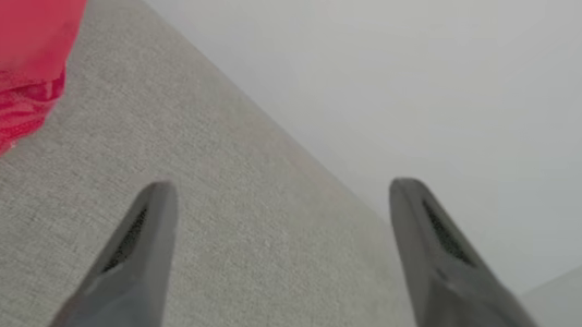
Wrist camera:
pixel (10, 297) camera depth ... 19.8 centimetres
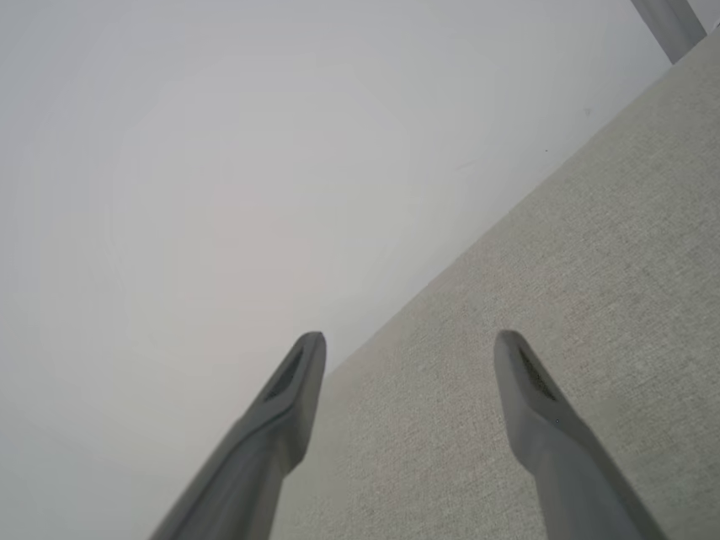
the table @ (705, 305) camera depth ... 17.6 centimetres
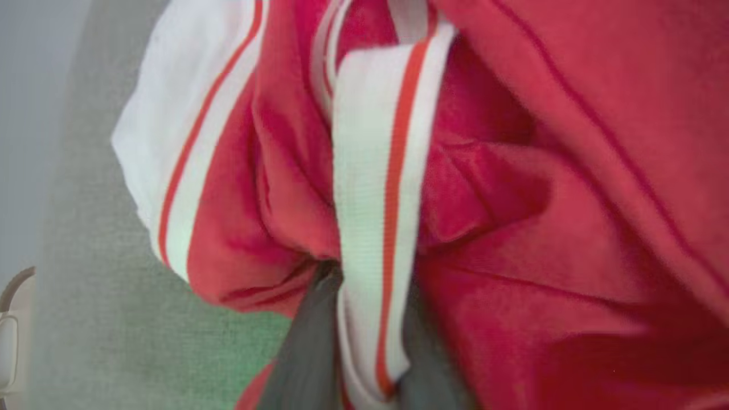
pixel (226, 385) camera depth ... 12.9 centimetres
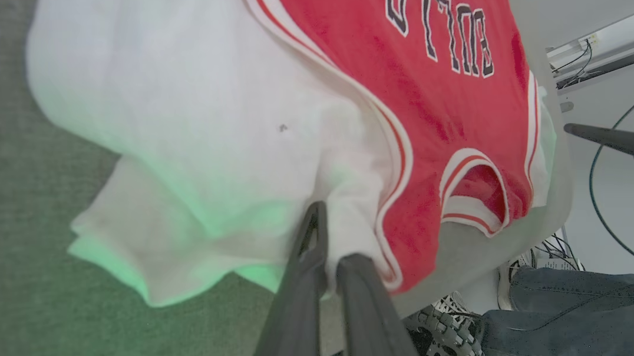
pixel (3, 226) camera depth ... 8.4 centimetres
